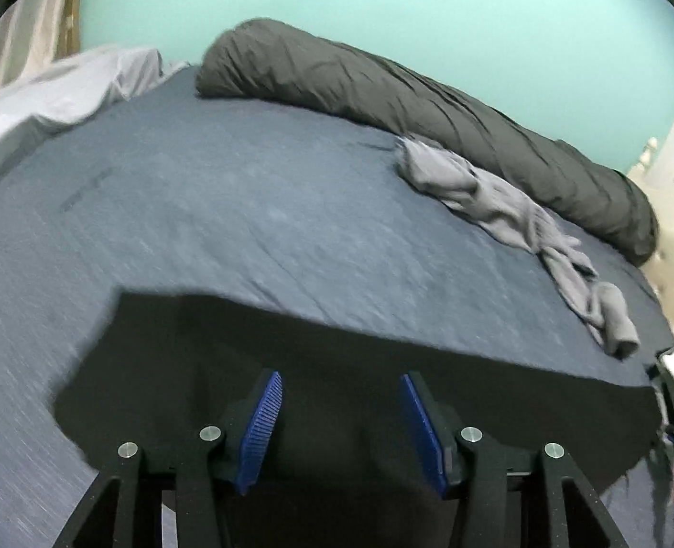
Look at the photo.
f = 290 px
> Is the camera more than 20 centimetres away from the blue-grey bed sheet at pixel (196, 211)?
Yes
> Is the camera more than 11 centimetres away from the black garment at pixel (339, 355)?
Yes
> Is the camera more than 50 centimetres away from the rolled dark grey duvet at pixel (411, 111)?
Yes
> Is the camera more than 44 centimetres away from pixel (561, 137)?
Yes
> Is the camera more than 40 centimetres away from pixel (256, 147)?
Yes
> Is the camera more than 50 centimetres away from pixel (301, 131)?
Yes
